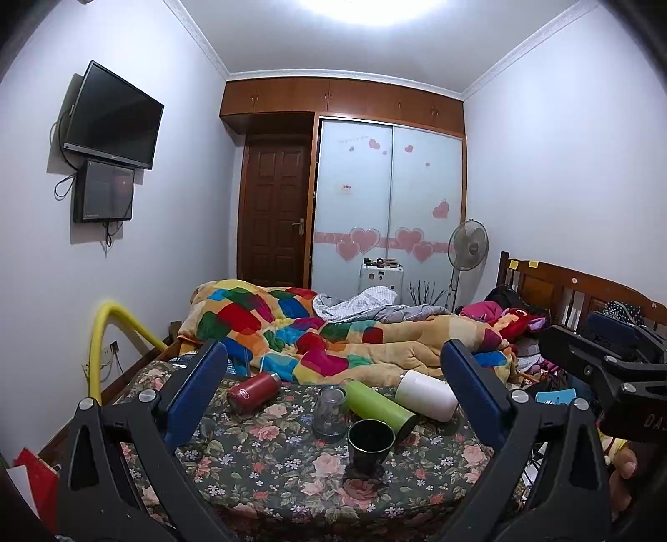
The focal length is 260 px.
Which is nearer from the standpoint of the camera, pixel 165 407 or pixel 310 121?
pixel 165 407

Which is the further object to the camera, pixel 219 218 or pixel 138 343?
pixel 219 218

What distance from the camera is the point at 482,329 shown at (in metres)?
0.88

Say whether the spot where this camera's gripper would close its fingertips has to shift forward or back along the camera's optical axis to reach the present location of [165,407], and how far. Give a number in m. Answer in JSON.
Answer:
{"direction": "back", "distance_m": 0.069}

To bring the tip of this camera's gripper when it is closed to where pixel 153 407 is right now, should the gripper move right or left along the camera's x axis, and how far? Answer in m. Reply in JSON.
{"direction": "left", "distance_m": 0.058}

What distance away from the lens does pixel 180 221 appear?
1785 millimetres

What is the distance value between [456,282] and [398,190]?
3.354 ft

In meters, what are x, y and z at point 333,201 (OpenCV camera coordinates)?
(-0.014, -0.633, 2.357)

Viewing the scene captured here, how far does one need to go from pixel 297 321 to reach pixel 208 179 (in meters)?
1.87

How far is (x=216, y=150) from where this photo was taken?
89.15 inches

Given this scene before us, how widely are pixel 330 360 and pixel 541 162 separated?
5.692 feet

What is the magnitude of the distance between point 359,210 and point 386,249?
0.45 meters

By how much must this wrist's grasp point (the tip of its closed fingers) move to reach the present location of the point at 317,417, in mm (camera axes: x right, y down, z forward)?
(-32, 244, 295)

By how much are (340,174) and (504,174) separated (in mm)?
1480

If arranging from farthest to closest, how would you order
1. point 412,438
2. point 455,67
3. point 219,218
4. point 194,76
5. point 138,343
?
point 219,218
point 455,67
point 194,76
point 138,343
point 412,438

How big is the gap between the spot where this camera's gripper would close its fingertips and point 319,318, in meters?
1.04

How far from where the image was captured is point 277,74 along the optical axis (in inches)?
80.31

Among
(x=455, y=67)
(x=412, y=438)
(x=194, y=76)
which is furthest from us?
(x=455, y=67)

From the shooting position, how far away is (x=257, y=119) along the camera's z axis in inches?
91.26

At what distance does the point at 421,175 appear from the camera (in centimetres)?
231.0

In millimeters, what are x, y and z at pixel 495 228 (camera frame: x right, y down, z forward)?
(1344, -336, 1819)

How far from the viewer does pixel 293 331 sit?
1039mm

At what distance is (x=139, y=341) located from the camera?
4.089 feet

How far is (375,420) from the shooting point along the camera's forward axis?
359mm

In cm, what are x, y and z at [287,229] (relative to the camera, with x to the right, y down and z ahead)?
(-56.3, -46.5, 296.9)

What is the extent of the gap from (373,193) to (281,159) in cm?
127.9
